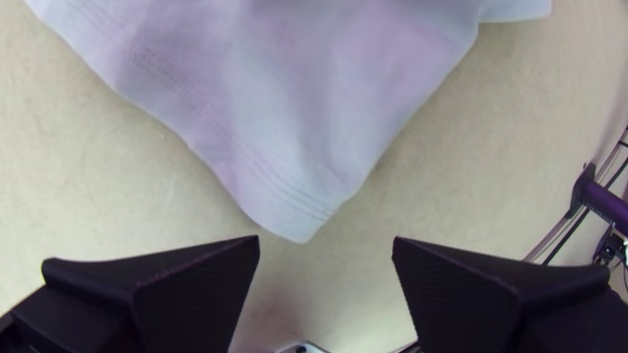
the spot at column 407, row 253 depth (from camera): 9 centimeters
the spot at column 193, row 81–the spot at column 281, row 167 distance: 5 centimeters
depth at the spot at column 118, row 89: 8 centimeters
